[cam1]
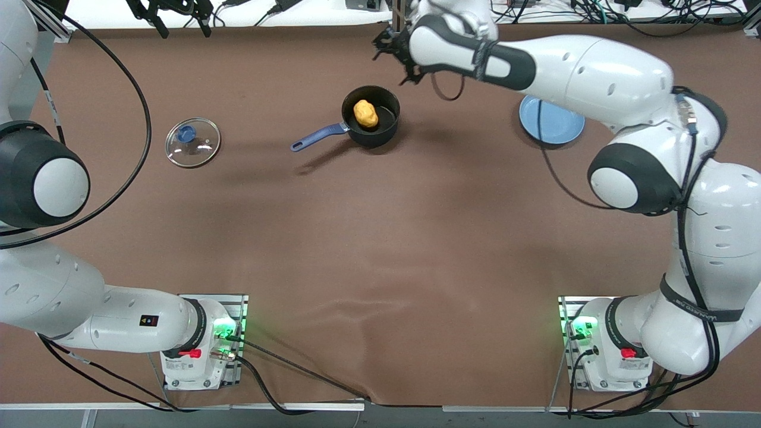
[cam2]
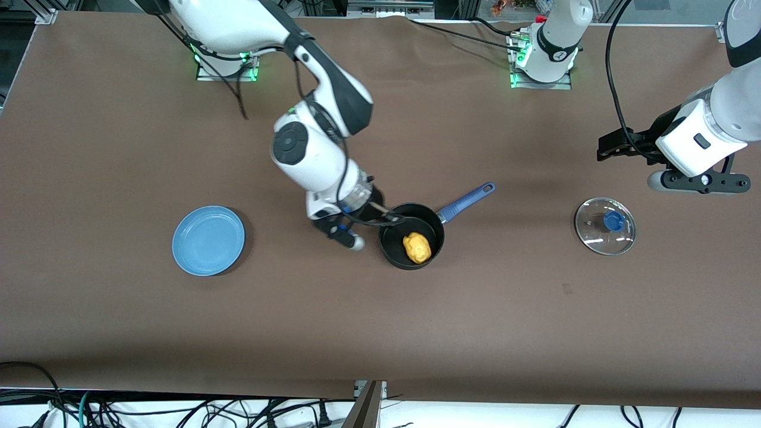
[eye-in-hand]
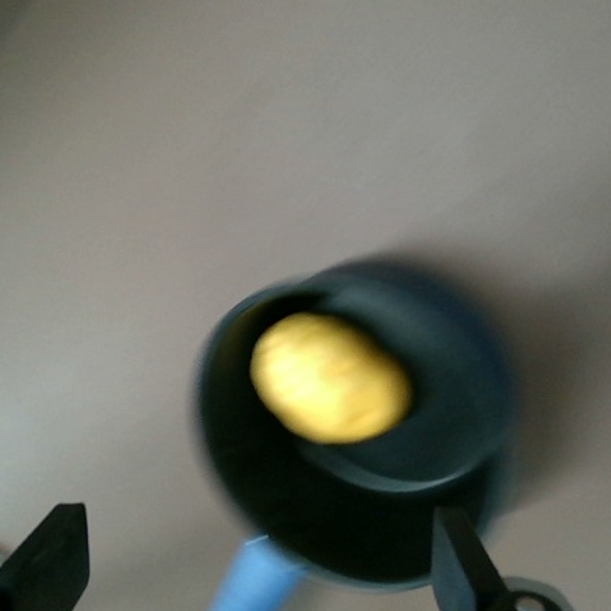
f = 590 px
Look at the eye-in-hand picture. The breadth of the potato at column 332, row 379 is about 0.087 meters.
